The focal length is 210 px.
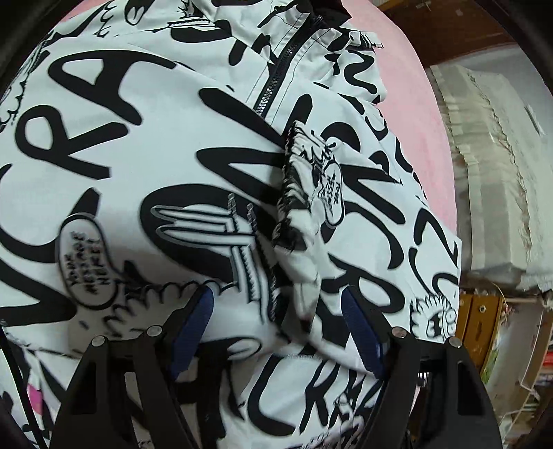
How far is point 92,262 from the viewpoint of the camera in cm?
9.0

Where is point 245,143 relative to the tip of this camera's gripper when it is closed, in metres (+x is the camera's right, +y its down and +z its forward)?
(-0.020, -0.096, 0.004)

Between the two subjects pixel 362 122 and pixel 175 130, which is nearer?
pixel 175 130

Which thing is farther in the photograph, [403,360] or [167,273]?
[167,273]

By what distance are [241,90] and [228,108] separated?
0.046 m

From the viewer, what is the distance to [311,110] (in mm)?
187

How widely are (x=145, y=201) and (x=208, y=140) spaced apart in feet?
0.181

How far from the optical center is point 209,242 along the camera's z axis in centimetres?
11.2

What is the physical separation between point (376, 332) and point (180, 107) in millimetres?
175

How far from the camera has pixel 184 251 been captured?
10.8 cm

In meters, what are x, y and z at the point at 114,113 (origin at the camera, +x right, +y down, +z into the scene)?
(-0.116, -0.086, 0.102)

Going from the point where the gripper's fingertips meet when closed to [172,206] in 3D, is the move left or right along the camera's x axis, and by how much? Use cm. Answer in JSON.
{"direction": "left", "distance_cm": 5.6}

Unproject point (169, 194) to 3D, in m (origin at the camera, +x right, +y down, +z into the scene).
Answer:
(-0.059, -0.022, 0.108)

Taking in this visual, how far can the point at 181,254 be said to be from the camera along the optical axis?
10.8 cm

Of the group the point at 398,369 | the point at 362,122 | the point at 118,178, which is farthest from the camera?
the point at 362,122

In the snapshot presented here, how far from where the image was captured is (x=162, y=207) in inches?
4.15

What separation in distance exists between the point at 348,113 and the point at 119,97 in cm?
22.3

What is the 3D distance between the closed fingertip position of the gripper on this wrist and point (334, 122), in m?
0.177

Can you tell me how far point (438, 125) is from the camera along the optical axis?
0.378m

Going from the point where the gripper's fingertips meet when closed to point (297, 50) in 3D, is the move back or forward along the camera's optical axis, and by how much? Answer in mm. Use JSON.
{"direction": "forward", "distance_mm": 37}

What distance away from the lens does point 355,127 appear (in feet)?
0.673

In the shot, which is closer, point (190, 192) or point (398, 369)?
point (398, 369)

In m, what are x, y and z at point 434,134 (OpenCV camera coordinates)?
(0.354, -0.222, 0.340)

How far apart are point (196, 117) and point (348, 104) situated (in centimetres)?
16.9

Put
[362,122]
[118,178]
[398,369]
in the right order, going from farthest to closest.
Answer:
[362,122] → [118,178] → [398,369]

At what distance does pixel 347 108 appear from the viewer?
0.200 m

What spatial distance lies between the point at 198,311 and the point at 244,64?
20.1 centimetres
